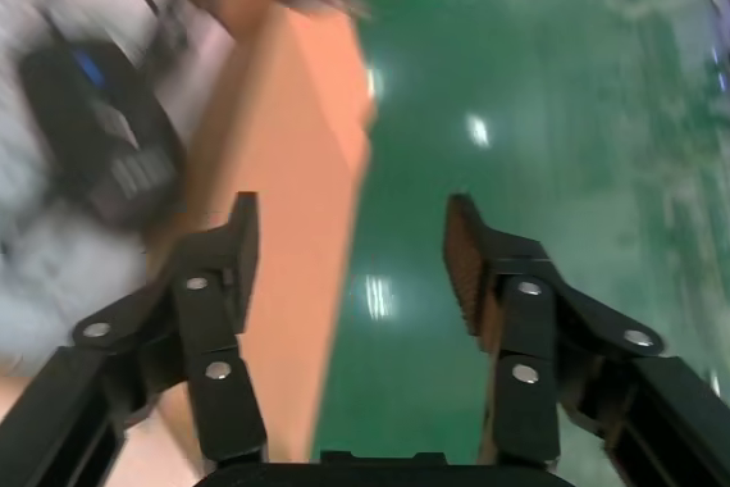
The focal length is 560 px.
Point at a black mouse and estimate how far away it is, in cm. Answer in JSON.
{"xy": [104, 149], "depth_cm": 25.9}
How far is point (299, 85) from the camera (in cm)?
36.6
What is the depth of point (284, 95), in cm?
35.1
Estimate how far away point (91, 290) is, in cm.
26.4
